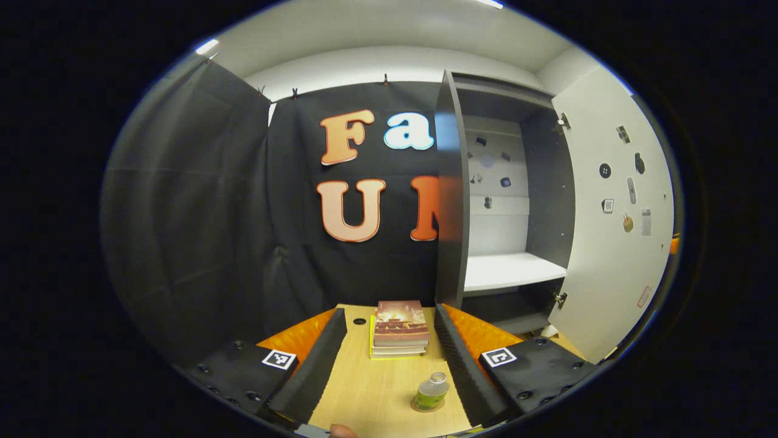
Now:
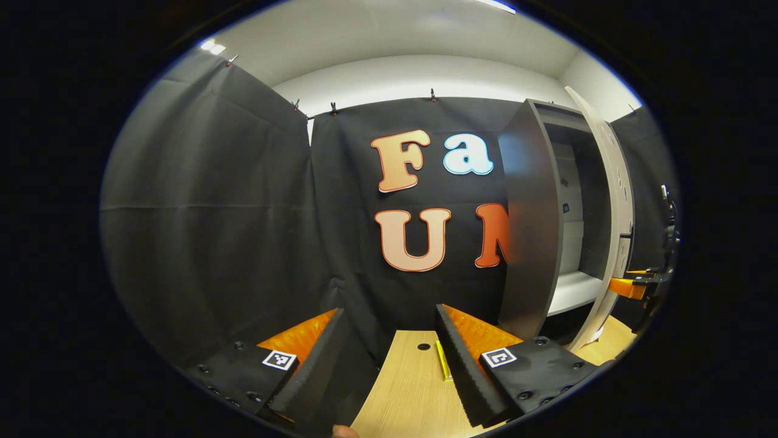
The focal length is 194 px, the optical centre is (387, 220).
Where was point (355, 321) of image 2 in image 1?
[297, 291]
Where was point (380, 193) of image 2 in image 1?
[322, 165]
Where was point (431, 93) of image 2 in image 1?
[385, 78]
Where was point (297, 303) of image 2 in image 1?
[239, 264]
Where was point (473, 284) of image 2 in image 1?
[409, 258]
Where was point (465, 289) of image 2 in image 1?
[401, 263]
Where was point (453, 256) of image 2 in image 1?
[388, 227]
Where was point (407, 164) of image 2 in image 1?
[349, 140]
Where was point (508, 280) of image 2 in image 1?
[439, 254]
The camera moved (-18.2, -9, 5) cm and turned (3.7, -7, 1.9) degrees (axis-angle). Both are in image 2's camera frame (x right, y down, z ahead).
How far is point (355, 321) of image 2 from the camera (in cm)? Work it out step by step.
Match in image 1: (297, 291)
Lens distortion: too large to triangulate
Depth ~ 88.9 cm
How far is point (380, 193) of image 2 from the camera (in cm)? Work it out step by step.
Match in image 1: (322, 165)
Lens distortion: too large to triangulate
Depth ~ 90.3 cm
